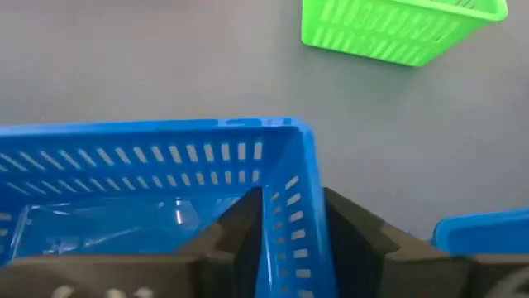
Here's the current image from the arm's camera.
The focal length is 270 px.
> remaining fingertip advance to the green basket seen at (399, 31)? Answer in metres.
0.080 metres in the pointing direction.
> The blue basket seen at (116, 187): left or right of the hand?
The blue basket seen at (116, 187)? left.
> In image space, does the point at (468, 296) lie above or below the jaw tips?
In the photo, the point at (468, 296) is below the jaw tips.
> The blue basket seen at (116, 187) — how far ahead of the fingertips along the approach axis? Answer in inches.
Estimated 0.7 inches.
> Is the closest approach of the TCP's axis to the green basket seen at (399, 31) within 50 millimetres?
No.
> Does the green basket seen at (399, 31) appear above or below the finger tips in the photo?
The green basket seen at (399, 31) appears above the finger tips in the photo.
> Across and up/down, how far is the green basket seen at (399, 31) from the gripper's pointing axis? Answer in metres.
You'd move 0.070 metres to the right and 0.068 metres up.
